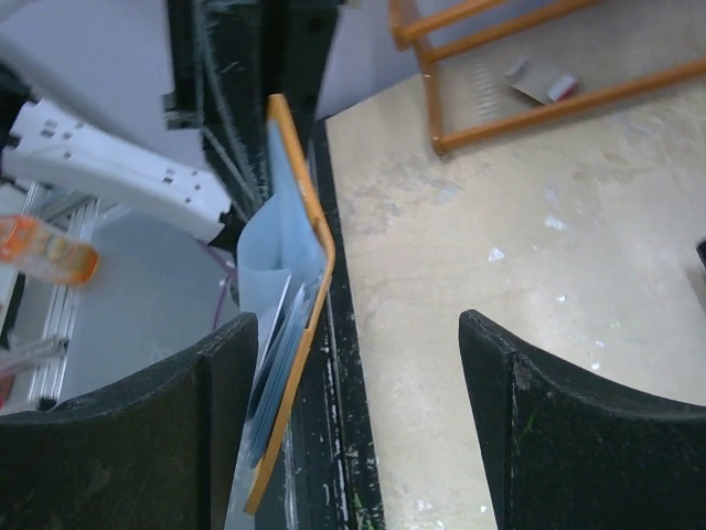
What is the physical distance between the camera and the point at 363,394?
48.5 cm

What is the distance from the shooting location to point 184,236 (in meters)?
0.734

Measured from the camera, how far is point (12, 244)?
2.274ft

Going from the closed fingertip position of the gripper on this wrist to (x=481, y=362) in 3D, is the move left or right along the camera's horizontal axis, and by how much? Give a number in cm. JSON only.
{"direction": "right", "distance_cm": 3.4}

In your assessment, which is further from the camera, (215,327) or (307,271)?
(215,327)

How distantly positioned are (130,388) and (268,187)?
0.132 metres

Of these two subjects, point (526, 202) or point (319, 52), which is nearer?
point (319, 52)

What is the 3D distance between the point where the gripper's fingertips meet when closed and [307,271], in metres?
0.027

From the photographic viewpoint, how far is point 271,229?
0.188m

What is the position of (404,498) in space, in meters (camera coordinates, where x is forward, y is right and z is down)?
(0.422, 0.043, 0.223)

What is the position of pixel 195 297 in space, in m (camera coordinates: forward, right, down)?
(0.660, -0.251, 0.041)

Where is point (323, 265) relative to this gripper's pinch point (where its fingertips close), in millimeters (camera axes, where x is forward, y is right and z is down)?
(7, -12, -18)

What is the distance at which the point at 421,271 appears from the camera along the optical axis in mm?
515

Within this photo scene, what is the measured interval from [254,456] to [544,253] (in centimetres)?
40.6

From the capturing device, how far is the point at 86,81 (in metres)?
0.645

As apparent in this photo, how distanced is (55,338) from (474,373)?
33.63 inches

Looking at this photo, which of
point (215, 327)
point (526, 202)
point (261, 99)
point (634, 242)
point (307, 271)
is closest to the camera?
point (307, 271)

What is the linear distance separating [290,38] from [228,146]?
0.199 feet

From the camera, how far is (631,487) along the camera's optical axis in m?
0.058

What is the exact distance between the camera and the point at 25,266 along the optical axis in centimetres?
72.2

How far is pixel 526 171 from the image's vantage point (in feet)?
1.664

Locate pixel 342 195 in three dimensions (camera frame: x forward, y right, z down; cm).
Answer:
(62.4, -2.6, -10.7)

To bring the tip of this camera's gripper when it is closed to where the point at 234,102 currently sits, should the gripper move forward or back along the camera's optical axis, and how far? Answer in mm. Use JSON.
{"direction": "forward", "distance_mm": 30}

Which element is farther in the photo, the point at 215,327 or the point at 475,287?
the point at 215,327

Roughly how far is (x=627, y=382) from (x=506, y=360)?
1.161 ft

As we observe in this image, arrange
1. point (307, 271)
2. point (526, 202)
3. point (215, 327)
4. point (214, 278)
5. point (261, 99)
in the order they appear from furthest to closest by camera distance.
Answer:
point (214, 278) → point (215, 327) → point (526, 202) → point (261, 99) → point (307, 271)

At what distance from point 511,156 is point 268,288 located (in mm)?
445
